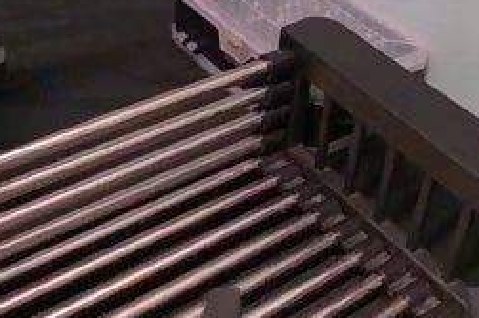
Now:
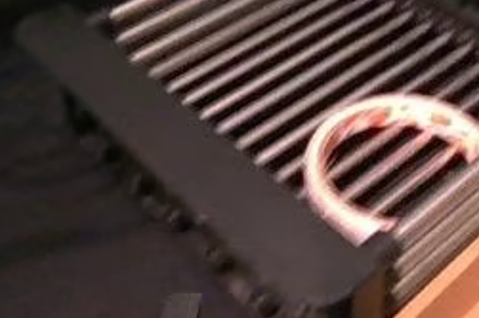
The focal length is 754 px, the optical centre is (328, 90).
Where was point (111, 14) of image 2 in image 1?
out of view
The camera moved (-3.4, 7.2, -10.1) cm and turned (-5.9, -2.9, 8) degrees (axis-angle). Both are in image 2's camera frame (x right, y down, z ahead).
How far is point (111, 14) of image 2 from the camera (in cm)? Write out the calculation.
Same point in image 1: out of view, so can't triangulate
Depth by eye ≈ 37.9 cm
